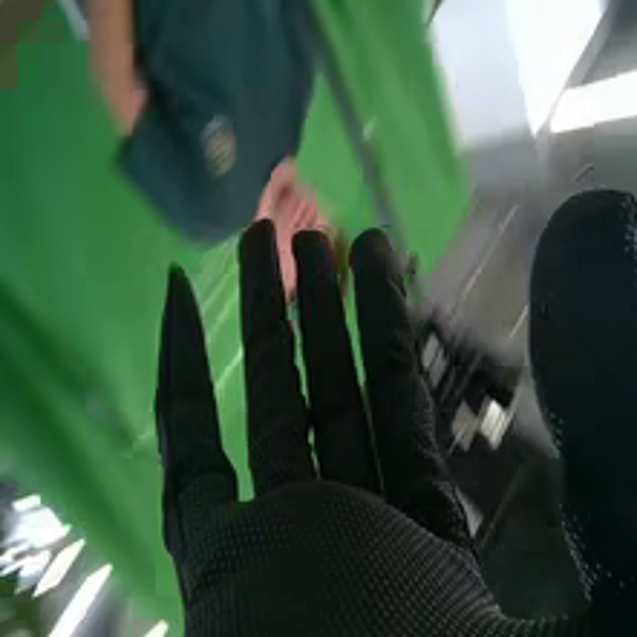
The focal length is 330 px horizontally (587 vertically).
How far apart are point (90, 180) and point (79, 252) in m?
0.14

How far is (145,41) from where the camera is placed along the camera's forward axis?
2.341 ft

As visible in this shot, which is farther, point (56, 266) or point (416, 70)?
point (416, 70)

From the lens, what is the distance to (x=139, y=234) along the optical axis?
1.18 metres

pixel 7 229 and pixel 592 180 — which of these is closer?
pixel 7 229

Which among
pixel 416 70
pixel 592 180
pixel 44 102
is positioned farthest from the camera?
pixel 592 180

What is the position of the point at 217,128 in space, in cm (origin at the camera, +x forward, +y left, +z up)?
(81.3, 25.2, 26.8)

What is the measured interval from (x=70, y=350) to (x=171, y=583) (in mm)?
650

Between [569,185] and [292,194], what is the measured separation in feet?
12.06

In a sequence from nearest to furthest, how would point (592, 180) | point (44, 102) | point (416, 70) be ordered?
point (44, 102) → point (416, 70) → point (592, 180)

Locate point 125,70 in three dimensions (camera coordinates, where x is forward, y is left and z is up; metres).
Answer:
(0.705, 0.421, 0.304)

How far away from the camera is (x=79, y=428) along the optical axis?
45.59 inches

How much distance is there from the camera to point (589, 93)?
2844 millimetres

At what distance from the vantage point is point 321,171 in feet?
4.45

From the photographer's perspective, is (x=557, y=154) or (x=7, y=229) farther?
(x=557, y=154)

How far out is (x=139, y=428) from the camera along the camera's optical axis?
1.25 meters

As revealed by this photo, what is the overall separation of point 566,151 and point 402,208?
269.9 cm

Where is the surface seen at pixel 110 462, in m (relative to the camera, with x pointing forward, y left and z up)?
(1.212, 0.776, -0.303)

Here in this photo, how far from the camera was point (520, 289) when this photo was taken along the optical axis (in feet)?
11.44

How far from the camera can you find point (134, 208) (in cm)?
115.8

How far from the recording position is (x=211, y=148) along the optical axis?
82.1 centimetres

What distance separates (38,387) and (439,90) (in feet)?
5.66

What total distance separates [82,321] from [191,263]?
381mm
